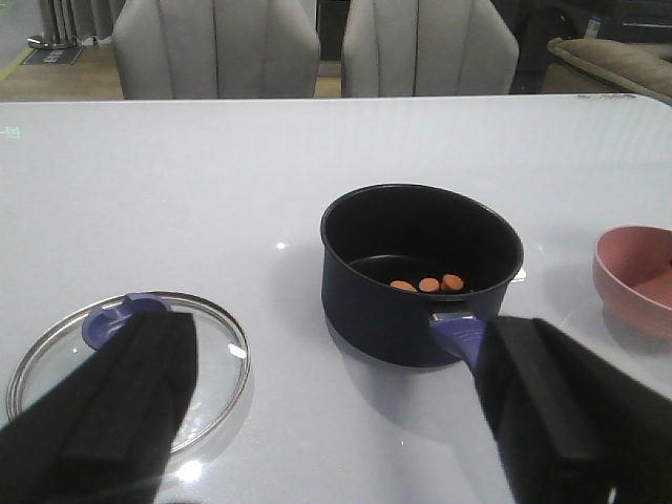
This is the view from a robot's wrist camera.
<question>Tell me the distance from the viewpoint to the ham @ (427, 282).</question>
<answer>51.0 cm.</answer>
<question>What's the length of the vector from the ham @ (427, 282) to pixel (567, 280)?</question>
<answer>14.5 cm.</answer>
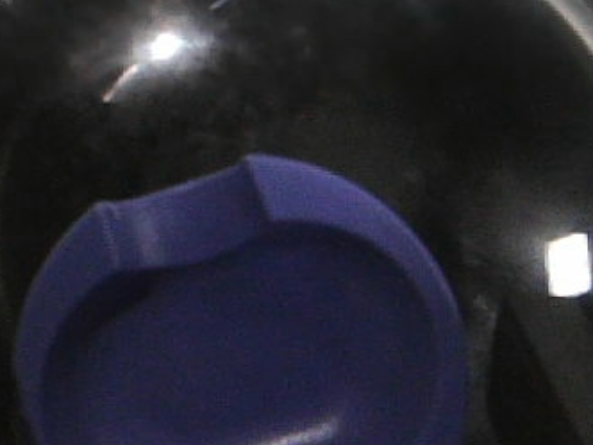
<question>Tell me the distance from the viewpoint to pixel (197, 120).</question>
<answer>16.4 cm.</answer>
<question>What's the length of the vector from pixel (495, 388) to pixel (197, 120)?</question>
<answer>7.9 cm.</answer>
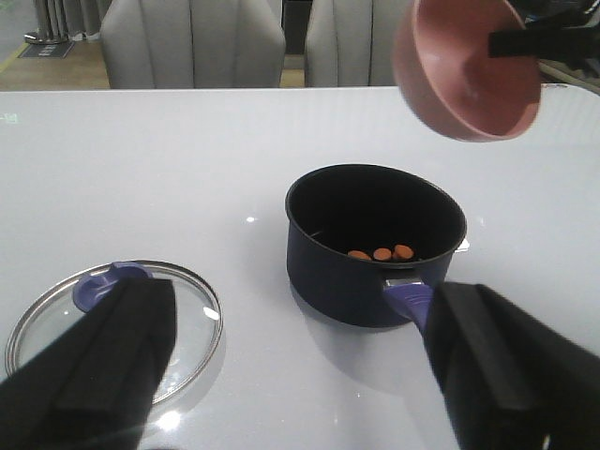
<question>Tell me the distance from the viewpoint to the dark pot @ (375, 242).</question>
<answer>53.3 cm.</answer>
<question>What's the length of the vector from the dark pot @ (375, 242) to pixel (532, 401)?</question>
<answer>46.0 cm.</answer>
